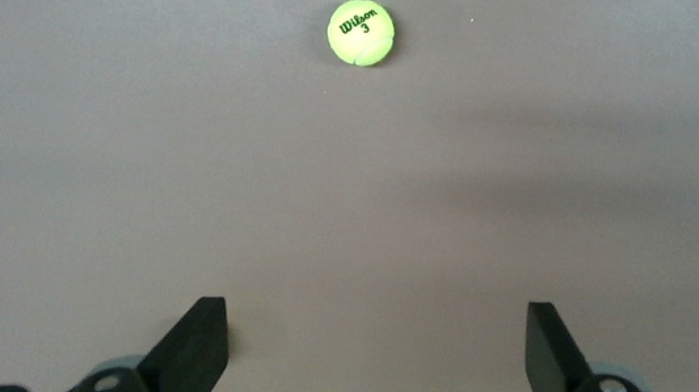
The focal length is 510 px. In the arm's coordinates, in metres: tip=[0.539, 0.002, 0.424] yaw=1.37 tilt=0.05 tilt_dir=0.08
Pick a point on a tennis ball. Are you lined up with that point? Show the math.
Tennis ball: pixel (363, 34)
Where the gripper would land: (395, 140)
Gap right in the image ≈ -0.030 m
Gap up in the image ≈ 0.117 m
Image right, in the arm's axes = (cos(yaw), sin(yaw)) = (cos(1.37), sin(1.37)) = (0.199, 0.980)
Image up, in the arm's axes = (-sin(yaw), cos(yaw)) = (-0.980, 0.199)
Move = gap right × image right + gap up × image up = -0.030 × (0.199, 0.980) + 0.117 × (-0.980, 0.199) = (-0.121, -0.006) m
New position = tip + move = (0.539, 0.002) + (-0.121, -0.006) = (0.418, -0.004) m
Length of the move = √((-0.121)² + (-0.006)²) = 0.121 m
Lined up (within 0.02 m)? 0.121 ≥ 0.02, so no
